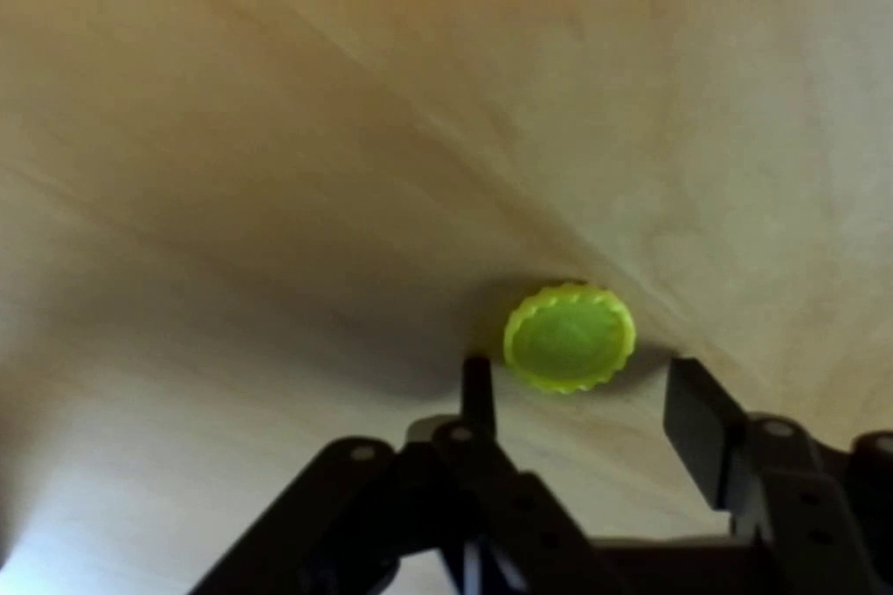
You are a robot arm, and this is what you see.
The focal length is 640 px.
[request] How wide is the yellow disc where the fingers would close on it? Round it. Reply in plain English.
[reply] The yellow disc measures 3 centimeters across.
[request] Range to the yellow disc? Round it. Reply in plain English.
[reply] The estimated depth of the yellow disc from the camera is 16 centimeters.
